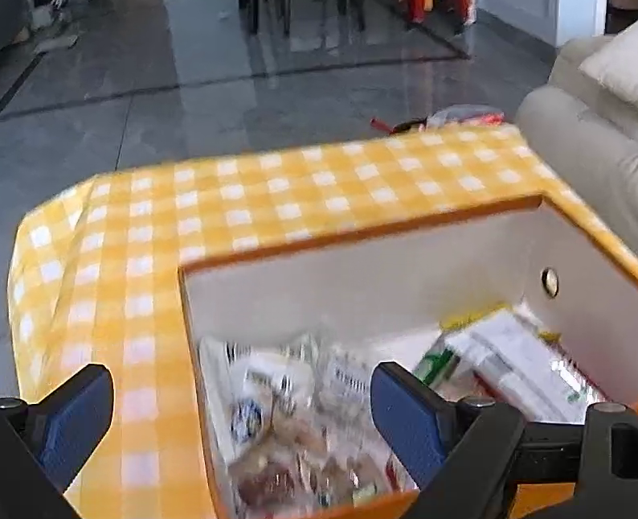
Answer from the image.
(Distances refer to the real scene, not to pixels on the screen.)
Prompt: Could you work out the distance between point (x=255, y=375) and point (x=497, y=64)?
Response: 241.7 centimetres

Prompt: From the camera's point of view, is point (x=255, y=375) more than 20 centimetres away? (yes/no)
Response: yes

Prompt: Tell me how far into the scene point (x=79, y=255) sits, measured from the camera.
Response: 61.7 centimetres

